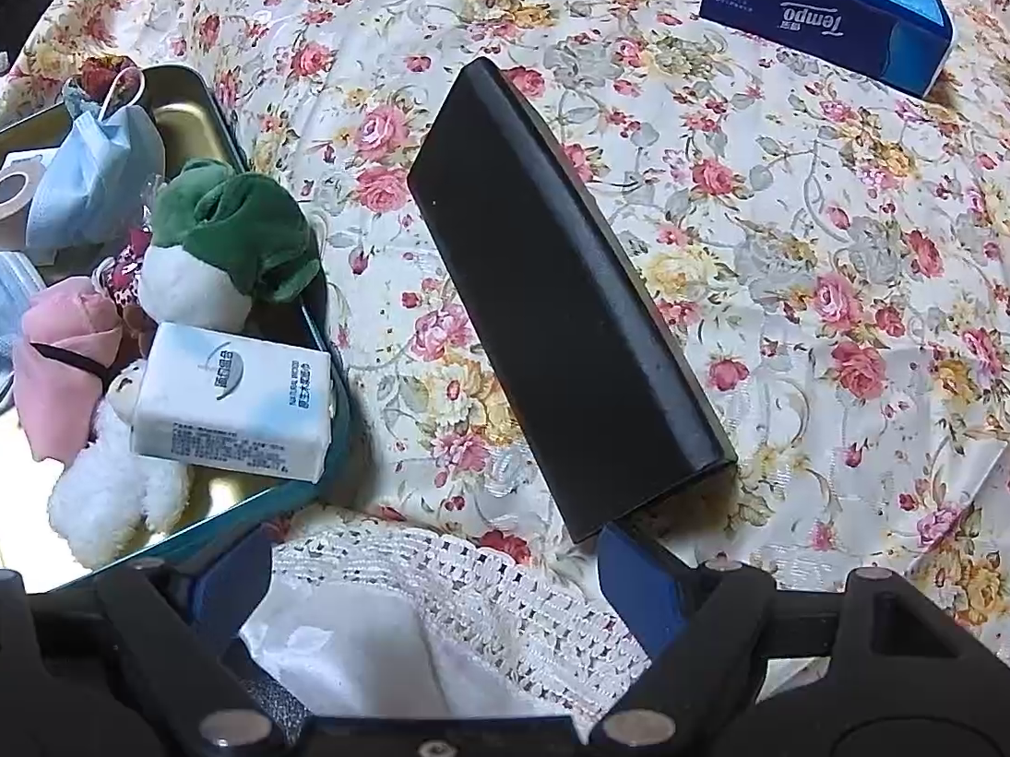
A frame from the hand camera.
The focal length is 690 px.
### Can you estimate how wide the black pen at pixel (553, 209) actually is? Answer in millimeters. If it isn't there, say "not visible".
not visible

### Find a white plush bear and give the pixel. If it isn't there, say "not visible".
(106, 485)

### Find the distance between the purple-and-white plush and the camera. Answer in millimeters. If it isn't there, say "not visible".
not visible

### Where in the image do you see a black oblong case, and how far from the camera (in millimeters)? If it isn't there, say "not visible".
(563, 328), 214 millimeters

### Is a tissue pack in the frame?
Yep.

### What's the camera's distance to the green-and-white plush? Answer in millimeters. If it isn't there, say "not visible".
268

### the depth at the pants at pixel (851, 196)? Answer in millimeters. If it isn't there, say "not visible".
not visible

